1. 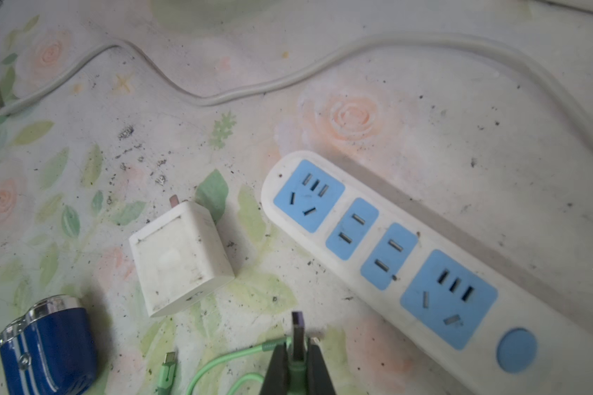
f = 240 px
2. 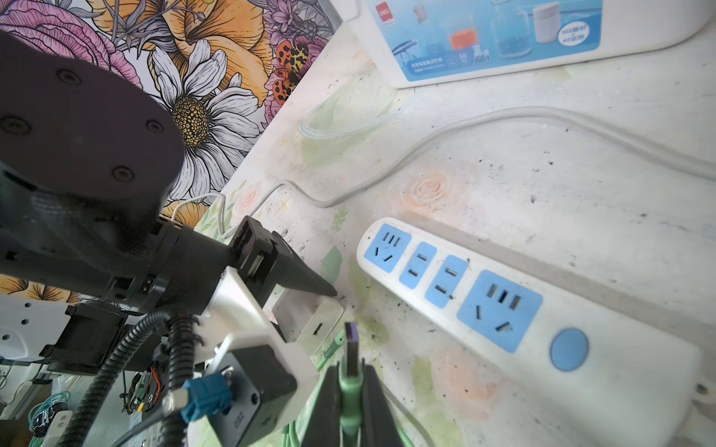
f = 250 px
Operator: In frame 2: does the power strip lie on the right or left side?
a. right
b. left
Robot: a. right
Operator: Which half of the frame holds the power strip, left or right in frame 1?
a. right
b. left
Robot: a. right
